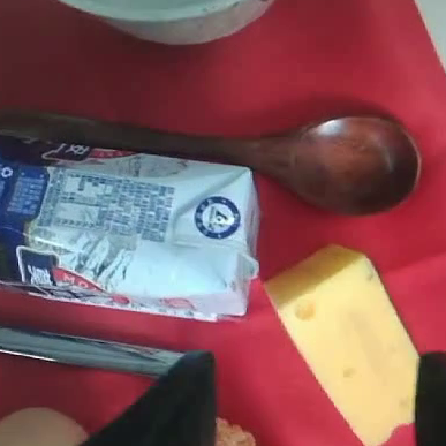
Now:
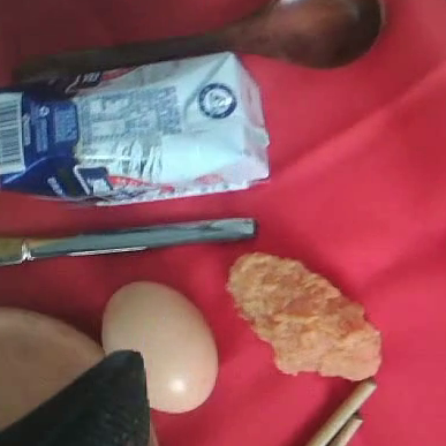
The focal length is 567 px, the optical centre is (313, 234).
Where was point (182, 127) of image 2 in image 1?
[167, 236]
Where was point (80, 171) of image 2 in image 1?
[23, 252]
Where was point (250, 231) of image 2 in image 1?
hidden
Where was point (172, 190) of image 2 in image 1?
[126, 302]
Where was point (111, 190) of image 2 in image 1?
[52, 285]
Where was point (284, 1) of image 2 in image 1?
[315, 131]
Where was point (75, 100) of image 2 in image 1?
[49, 170]
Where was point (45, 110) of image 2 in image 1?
[9, 171]
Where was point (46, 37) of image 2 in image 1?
[43, 94]
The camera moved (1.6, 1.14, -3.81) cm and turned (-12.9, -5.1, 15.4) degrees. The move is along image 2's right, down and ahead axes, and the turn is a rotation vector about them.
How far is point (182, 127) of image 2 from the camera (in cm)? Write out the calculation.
In image 1: (167, 236)
Lens distortion: small
Corrected for the turn = (167, 236) rotated by (12.9, 5.1, -15.4) degrees = (206, 141)
Parallax in x = 206 - 182 = 24 px
Pixels from centre = 206 - 313 = -107 px
Depth = (focal length · move right - pixels from centre · move ahead) / parallax = (567 · 1.6 - (-107) · (-3.81)) / 24 = (907.2 - 407.67) / 24 = 499.53 / 24 = 20.8 cm
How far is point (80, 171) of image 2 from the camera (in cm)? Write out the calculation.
In image 1: (23, 252)
Lens distortion: small
Corrected for the turn = (23, 252) rotated by (12.9, 5.1, -15.4) degrees = (81, 194)
Parallax in y = 194 - 171 = 23 px
Pixels from centre = 194 - 234 = -40 px
Depth = (focal length · move down - pixels from centre · move ahead) / parallax = (567 · 1.14 - (-40) · (-3.81)) / 23 = (646.38 - 152.4) / 23 = 493.98 / 23 = 21.5 cm
